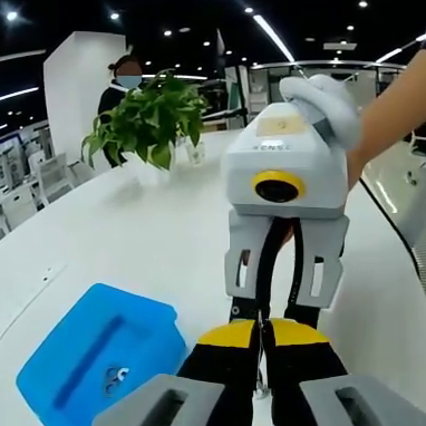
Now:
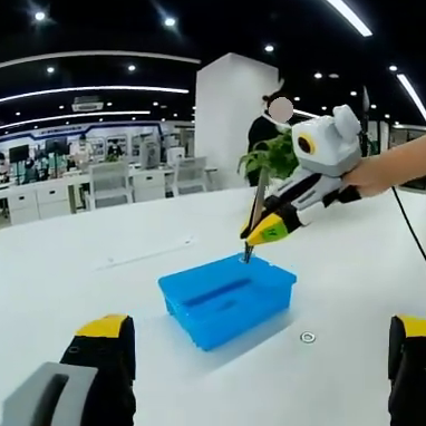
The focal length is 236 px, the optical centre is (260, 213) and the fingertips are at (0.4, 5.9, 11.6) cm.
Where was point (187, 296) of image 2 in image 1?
[56, 386]
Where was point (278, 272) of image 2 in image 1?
[150, 304]
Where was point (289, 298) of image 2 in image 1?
[181, 339]
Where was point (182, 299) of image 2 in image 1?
[51, 397]
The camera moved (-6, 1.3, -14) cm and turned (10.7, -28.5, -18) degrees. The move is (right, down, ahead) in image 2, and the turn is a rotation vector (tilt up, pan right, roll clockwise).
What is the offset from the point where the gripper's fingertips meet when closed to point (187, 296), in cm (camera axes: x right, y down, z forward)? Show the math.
In image 1: (56, 386)
Lens distortion: too large to triangulate
Depth: about 33.3 cm
Right of the camera: about -11.0 cm
Down from the camera: about 12.6 cm
From the fingertips = (right, down, depth) - fingertips = (-11.0, 12.6, 33.3) - (0.4, 5.9, 11.6) = (-11.4, 6.7, 21.7) cm
Would the fingertips close on that exact spot? no
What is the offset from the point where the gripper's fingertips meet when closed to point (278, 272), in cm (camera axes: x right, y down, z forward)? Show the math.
In image 1: (150, 304)
Lens distortion: noticeable, but triangulation still works here
Without the rotation = (150, 304) rotated by (-10.7, 28.5, 18) degrees = (242, 324)
Disparity in y = 324 - 272 = 52 px
Pixels from centre = 324 - 213 = 111 px
Depth = (focal length * move down - pixels from centre * move ahead) / disparity = (236 * 1.3 - 111 * (-14)) / 52 = (306.8 - (-1554)) / 52 = 1860.8 / 52 = 35.8 cm
Right of the camera: about 2.8 cm
Down from the camera: about 9.2 cm
From the fingertips = (right, down, depth) - fingertips = (2.8, 9.2, 35.8) - (0.4, 5.9, 11.6) = (2.4, 3.3, 24.2) cm
Would the fingertips close on that exact spot? no
